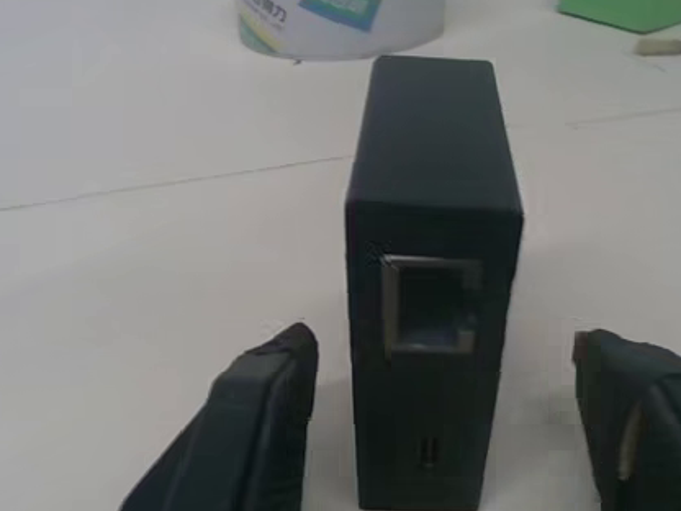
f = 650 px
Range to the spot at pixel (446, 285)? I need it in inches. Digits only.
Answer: 3.2
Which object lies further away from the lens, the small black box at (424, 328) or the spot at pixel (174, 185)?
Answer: spot at pixel (174, 185)
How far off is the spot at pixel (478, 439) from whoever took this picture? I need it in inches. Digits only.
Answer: 3.6
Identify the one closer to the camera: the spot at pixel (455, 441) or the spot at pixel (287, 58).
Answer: spot at pixel (455, 441)
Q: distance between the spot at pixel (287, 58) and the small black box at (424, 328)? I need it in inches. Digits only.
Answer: 8.7
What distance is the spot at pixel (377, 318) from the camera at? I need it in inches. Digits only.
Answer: 3.3
